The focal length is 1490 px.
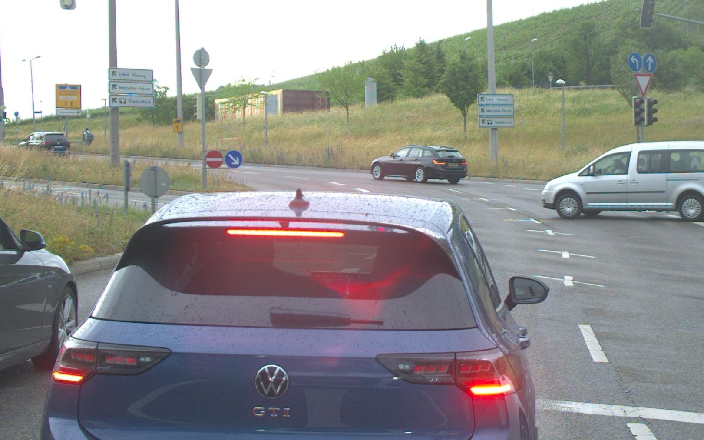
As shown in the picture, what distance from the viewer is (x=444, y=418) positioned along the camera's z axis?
4.68m

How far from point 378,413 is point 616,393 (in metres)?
6.63

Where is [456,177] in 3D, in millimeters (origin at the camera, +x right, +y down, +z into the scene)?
(4024, -1632, 57250)

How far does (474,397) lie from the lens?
4.70m

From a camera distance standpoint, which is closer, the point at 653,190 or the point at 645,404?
the point at 645,404

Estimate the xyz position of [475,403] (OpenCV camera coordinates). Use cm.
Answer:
(39, 57, 468)

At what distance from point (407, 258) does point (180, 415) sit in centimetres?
92

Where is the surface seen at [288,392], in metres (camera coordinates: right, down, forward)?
(-0.20, 0.53, 4.67)

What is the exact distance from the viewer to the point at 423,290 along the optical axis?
4.85 meters

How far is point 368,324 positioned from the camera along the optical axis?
465 centimetres

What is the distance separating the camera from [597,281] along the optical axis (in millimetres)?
20544

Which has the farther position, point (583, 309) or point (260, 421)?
point (583, 309)

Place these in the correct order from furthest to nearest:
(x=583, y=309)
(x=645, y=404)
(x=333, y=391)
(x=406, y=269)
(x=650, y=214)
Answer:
(x=650, y=214)
(x=583, y=309)
(x=645, y=404)
(x=406, y=269)
(x=333, y=391)

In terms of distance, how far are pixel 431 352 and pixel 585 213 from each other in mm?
30774

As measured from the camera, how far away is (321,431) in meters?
4.68

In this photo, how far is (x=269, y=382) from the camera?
15.4 ft

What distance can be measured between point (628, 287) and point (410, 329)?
15599 millimetres

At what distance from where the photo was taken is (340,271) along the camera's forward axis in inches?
189

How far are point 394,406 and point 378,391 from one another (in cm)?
8

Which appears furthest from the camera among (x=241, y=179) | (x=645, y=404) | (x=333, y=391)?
(x=241, y=179)

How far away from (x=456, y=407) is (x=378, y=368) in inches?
10.9

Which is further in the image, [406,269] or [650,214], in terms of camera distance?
[650,214]

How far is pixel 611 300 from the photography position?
18103 millimetres
